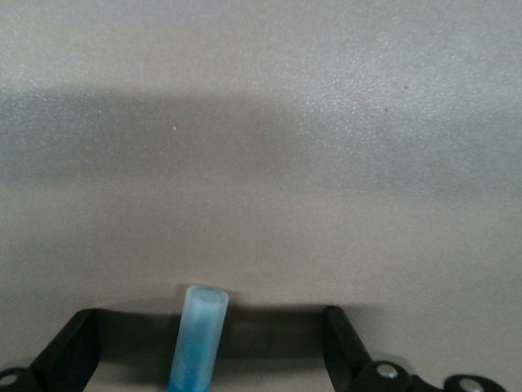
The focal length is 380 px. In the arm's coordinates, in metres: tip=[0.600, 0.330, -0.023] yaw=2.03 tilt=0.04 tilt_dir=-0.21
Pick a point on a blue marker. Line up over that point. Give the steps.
Blue marker: pixel (207, 303)
Where the gripper would land: (211, 316)
Error right in the image ~ 0.002 m
Error up in the image ~ 0.019 m
Image right, in the arm's axes = (cos(yaw), sin(yaw)) = (cos(2.03), sin(2.03)) = (-0.443, 0.896)
Image up, in the arm's axes = (-sin(yaw), cos(yaw)) = (-0.896, -0.443)
Move = error right * image right + error up * image up = 0.002 * (-0.443, 0.896) + 0.019 * (-0.896, -0.443) = (-0.018, -0.007) m
New position = tip + move = (0.600, 0.330) + (-0.018, -0.007) = (0.582, 0.323) m
Distance to move = sqrt((-0.018)**2 + (-0.007)**2) = 0.019 m
Already lined up (within 0.02 m)? 0.019 < 0.02, so yes
